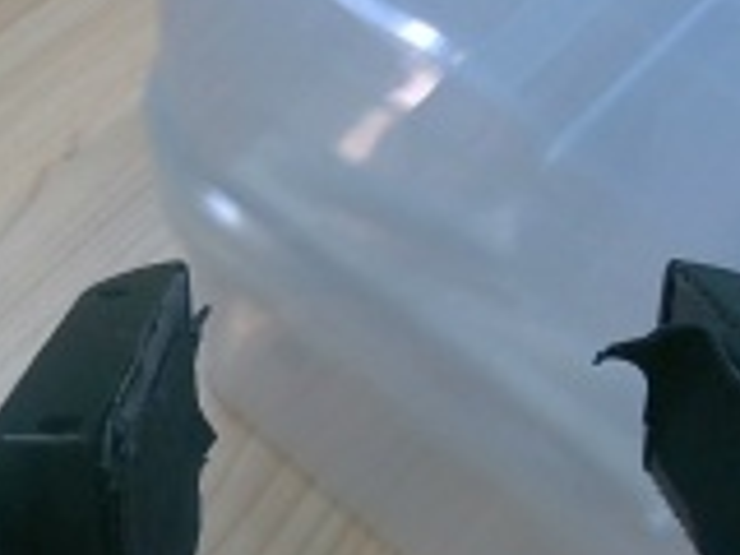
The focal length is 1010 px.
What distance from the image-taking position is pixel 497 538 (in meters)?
0.24

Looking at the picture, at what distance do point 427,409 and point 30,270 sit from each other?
170mm

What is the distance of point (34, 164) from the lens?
335mm

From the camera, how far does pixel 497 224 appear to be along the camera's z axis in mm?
188

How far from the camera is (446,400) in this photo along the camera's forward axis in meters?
0.19

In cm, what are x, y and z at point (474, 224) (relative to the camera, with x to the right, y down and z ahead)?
(1.9, -0.9, 18.7)

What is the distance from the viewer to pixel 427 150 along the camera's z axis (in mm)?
183

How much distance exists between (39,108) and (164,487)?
284 millimetres

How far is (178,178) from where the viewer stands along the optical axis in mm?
216

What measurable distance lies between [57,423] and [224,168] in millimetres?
135

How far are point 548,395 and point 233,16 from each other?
9.2cm

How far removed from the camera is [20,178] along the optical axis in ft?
1.09

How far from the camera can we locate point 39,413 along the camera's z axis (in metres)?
0.08

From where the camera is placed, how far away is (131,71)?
35.9 cm

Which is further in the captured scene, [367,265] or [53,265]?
[53,265]

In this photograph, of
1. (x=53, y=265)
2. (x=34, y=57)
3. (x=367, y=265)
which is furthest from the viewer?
(x=34, y=57)

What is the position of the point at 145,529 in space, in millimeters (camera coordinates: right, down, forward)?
(-19, 21, 84)

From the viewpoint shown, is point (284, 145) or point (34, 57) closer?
point (284, 145)

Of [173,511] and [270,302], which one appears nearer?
[173,511]

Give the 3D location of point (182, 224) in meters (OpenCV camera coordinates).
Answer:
(-0.040, -0.011, 0.218)

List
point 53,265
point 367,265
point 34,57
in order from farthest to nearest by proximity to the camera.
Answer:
1. point 34,57
2. point 53,265
3. point 367,265

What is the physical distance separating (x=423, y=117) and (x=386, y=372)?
50mm

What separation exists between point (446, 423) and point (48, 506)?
124 millimetres
